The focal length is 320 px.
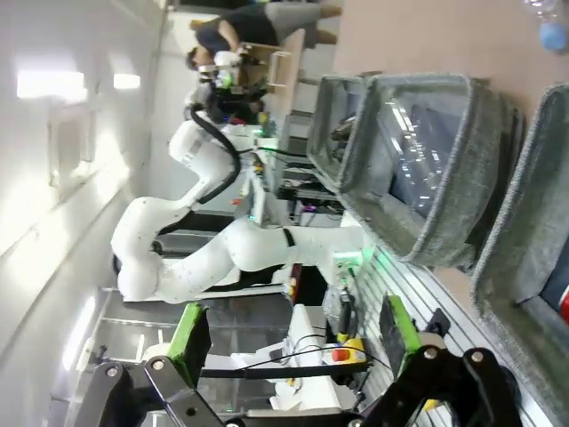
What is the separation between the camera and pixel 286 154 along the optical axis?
2.188 metres

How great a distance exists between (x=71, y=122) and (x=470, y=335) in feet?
10.227

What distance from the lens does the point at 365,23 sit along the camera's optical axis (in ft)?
2.274

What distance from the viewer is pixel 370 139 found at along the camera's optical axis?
1.827 feet

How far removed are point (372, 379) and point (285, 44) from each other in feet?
6.987

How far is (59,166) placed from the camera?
224.7cm

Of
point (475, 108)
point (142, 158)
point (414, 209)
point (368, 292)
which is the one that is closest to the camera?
point (475, 108)

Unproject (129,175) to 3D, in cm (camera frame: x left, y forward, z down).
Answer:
(230.0, 434.8, -64.6)

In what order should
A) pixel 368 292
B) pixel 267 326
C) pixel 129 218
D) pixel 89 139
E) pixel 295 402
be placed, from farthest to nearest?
pixel 267 326 > pixel 89 139 > pixel 295 402 > pixel 368 292 > pixel 129 218

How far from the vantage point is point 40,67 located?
1665 millimetres

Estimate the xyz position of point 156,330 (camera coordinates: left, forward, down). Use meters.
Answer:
(1.421, 3.208, 1.218)

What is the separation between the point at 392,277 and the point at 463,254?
1.558ft

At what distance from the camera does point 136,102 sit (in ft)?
13.923

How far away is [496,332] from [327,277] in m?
0.737

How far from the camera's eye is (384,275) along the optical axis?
32.51 inches

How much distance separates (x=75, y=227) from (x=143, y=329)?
133.3 centimetres

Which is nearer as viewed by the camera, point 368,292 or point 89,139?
point 368,292

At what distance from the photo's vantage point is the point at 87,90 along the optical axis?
2.561 metres

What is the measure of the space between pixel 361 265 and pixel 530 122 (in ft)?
2.264

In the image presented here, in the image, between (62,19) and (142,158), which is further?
(142,158)

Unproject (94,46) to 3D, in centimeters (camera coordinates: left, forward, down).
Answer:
(188.9, 247.4, -171.1)

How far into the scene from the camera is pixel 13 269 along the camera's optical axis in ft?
5.362

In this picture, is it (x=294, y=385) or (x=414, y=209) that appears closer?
(x=414, y=209)
